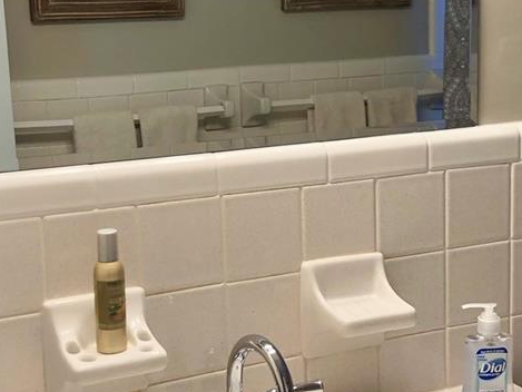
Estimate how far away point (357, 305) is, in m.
1.306
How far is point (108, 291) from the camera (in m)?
1.201
